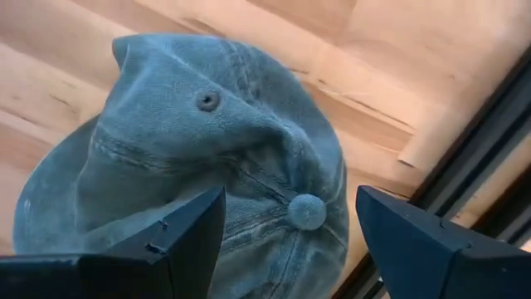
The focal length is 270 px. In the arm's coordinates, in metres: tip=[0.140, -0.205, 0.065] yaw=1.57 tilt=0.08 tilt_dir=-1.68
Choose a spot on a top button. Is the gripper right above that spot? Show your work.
Top button: at (307, 211)
Spot straight below the gripper: (296, 171)
Offset right in the image: about 0.006 m
Offset up in the image: about -0.018 m
Image right, in the arm's axes = (cos(yaw), sin(yaw)) = (cos(1.57), sin(1.57)) = (0.001, 1.000)
Image up, in the arm's axes = (-sin(yaw), cos(yaw)) = (-1.000, 0.001)
Move = offset right * image right + offset up * image up = 0.006 * (0.001, 1.000) + (-0.018) * (-1.000, 0.001) = (0.018, 0.006) m
New position = tip + move = (0.140, -0.205) + (0.018, 0.006) = (0.158, -0.199) m
Distance to move = sqrt(0.018^2 + 0.006^2) = 0.019 m
Lined up (within 0.02 m)? 0.019 < 0.02, so yes
